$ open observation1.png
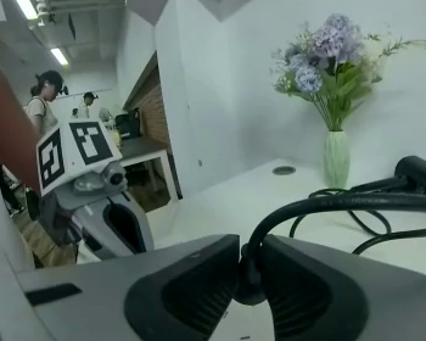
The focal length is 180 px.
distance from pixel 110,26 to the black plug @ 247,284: 408.4 centimeters
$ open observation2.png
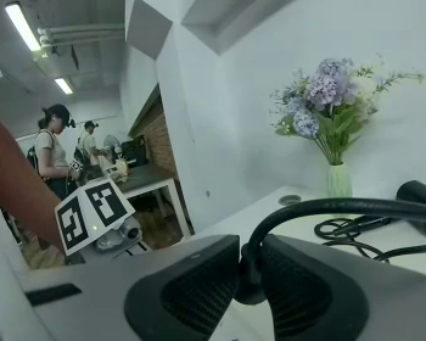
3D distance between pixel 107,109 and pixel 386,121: 459.4 centimeters
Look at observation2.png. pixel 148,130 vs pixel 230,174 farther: Pixel 148,130
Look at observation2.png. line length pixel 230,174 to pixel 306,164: 37.3 centimeters
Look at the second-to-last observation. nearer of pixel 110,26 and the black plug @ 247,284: The black plug @ 247,284
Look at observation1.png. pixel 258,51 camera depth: 54.2 centimeters
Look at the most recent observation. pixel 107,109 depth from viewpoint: 378.6 centimeters
